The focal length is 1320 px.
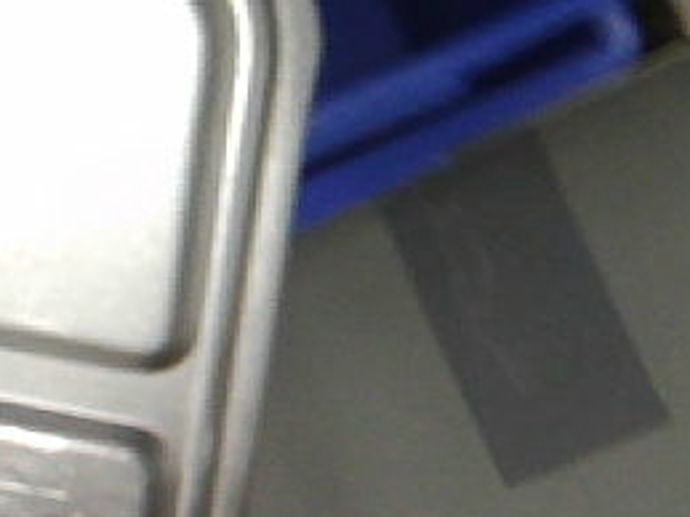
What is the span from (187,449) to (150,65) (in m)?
0.039

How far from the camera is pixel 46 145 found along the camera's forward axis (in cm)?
13.0

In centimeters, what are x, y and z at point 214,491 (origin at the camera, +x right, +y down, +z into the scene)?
(-1.2, 2.2, 12.4)

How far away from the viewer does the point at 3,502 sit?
13.8 centimetres

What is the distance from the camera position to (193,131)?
0.418 ft

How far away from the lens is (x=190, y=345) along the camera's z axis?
13.2 centimetres

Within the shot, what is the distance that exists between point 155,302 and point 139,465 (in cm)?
1.8

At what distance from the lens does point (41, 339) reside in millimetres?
134

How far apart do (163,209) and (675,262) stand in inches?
36.70

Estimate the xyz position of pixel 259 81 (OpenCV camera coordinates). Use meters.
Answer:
(-0.008, -0.016, 0.123)

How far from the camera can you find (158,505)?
0.135 meters

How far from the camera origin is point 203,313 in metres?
0.130

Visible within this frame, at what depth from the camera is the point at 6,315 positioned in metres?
0.134

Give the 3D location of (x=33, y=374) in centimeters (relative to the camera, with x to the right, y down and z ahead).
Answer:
(-3.3, 1.2, 13.5)

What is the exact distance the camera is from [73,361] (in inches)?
5.28
